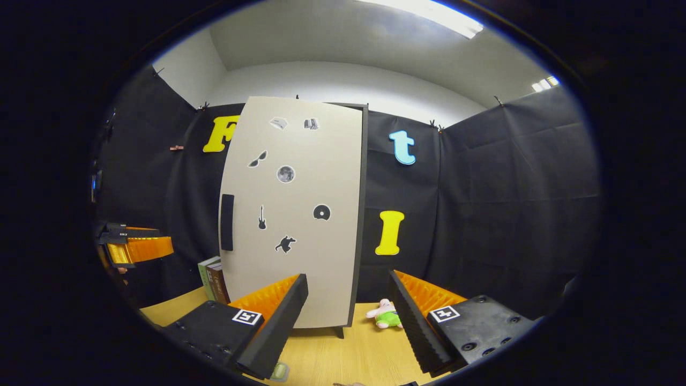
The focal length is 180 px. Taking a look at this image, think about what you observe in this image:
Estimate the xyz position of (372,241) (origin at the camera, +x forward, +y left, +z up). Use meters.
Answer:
(0.928, -0.168, -0.283)

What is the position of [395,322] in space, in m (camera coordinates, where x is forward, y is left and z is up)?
(0.469, -0.204, -0.550)

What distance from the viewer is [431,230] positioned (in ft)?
3.280

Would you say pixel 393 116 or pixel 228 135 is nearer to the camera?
pixel 228 135

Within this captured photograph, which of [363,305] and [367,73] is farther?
[367,73]

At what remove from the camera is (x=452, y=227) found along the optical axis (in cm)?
88.0

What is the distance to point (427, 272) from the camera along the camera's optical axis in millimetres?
963

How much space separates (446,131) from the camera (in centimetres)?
100.8

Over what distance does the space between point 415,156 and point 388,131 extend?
0.251m

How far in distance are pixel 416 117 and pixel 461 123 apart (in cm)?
37.5

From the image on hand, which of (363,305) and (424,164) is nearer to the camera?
(363,305)

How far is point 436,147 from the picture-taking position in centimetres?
105.7

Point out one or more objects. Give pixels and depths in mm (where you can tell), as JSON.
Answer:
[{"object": "wooden worktop", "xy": [343, 354]}, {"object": "cabinet door", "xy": [292, 214]}, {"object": "small plush toy", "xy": [387, 313], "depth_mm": 525}]

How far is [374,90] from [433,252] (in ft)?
4.731

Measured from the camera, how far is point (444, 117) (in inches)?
45.73

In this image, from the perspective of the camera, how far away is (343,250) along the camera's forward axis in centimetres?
40.8

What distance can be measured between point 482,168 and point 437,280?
82.4 cm

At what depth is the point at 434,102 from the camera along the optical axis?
46.46 inches
